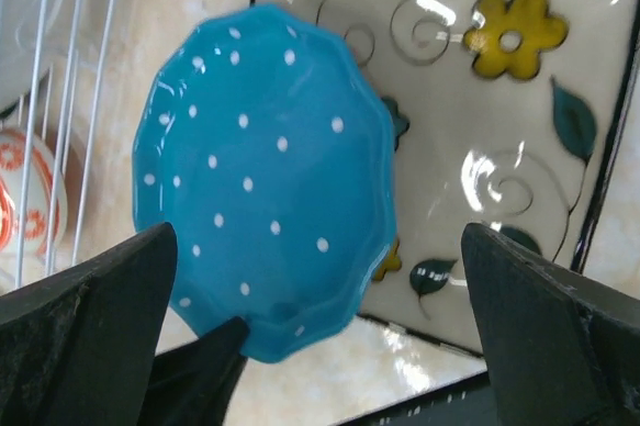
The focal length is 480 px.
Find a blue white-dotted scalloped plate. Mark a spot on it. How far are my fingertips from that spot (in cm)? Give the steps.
Where the fingertips would meet: pixel (319, 231), depth ~ 14.9 cm
Blue white-dotted scalloped plate: pixel (265, 139), depth ~ 27.7 cm
Ahead = object depth - fingertip depth = 27.7 - 14.9 = 12.8 cm
Right of the fingertips ~ -3.5 cm
Down from the fingertips ~ -3.5 cm
Total distance = sqrt(ahead**2 + right**2 + down**2) = sqrt(12.8**2 + (-3.5)**2 + (-3.5)**2) = 13.7 cm
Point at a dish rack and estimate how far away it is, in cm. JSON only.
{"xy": [65, 97], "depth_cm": 40.2}
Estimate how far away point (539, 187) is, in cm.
24.8
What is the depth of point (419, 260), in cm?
28.6
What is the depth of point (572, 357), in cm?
8.3
